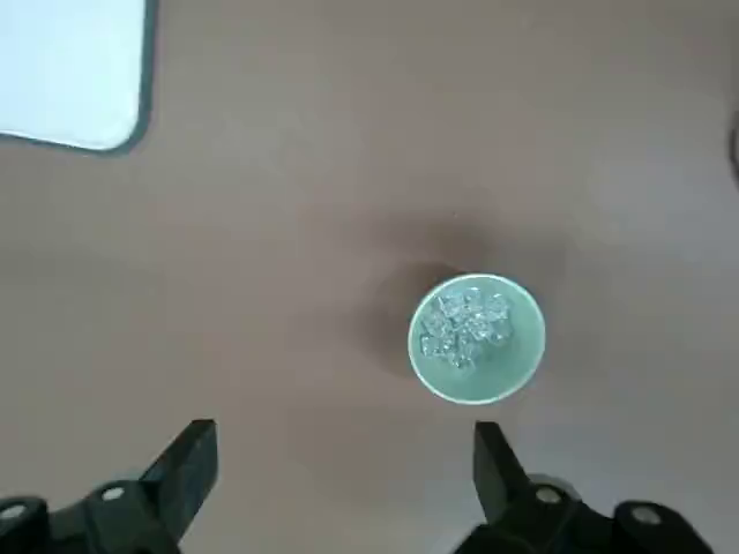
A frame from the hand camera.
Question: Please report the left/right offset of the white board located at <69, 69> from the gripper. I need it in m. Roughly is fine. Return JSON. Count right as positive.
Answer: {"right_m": -0.25}

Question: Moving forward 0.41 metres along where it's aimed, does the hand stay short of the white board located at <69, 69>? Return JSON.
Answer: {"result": false}

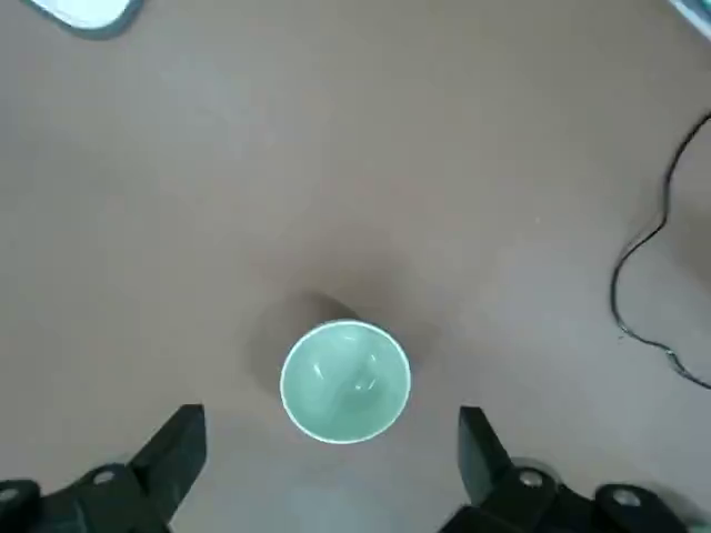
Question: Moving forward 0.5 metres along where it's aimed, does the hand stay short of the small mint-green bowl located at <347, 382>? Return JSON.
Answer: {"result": false}

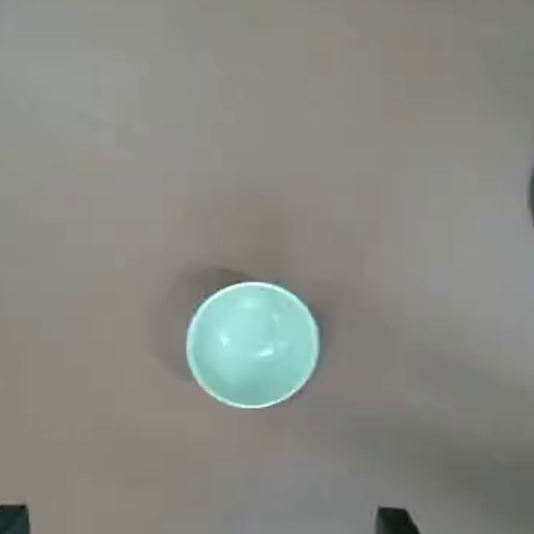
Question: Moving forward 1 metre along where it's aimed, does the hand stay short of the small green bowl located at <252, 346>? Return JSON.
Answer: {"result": false}

